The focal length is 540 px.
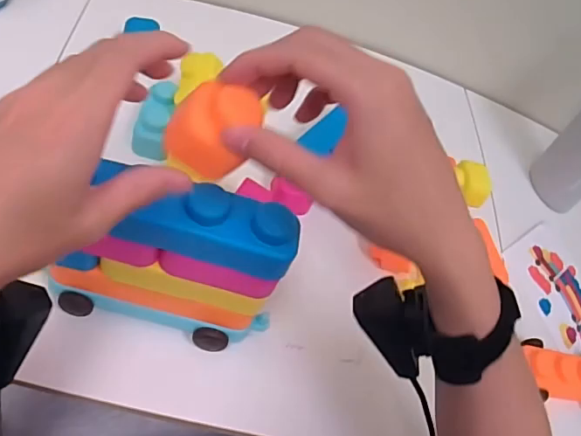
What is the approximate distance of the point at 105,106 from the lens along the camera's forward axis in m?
0.214

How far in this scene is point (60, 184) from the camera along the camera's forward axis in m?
0.205

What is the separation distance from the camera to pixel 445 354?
0.306 meters

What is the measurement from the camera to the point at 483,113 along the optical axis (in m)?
0.841

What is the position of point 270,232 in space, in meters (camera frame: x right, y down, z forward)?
(-0.013, 0.010, 0.356)

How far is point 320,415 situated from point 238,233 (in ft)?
0.755

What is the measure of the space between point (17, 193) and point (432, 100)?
29.53 inches

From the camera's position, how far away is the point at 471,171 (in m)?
0.602

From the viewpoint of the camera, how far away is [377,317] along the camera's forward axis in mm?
336

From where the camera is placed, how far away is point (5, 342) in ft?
0.858

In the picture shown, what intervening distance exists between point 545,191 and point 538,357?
0.310 metres

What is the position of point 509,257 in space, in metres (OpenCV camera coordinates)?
(0.300, 0.040, 0.683)

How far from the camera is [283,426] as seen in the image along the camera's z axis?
0.470 meters

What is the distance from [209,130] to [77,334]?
0.262 metres

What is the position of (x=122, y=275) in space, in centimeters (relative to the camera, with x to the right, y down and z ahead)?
(-13.1, 4.5, 40.2)

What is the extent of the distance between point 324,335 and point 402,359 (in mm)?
166

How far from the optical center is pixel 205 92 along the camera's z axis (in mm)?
272
